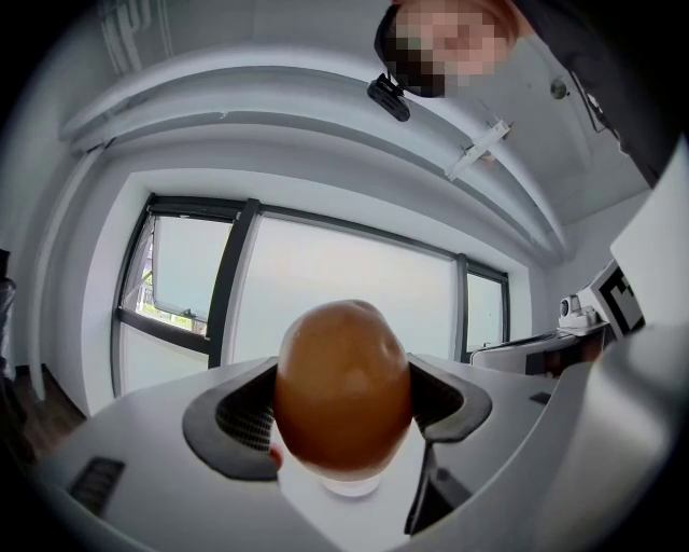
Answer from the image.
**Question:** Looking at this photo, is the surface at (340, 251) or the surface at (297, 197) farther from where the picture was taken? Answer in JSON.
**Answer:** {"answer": "surface at (340, 251)"}

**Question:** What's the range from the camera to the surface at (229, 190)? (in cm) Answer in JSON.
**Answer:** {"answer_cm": 75.7}

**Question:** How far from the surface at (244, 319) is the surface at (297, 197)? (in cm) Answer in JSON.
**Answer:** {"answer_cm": 73.7}

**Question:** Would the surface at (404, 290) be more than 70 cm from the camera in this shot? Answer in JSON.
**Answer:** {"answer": true}

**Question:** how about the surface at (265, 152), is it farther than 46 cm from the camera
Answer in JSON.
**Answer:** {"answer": true}

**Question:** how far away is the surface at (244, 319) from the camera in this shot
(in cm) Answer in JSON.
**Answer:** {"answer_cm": 81.0}

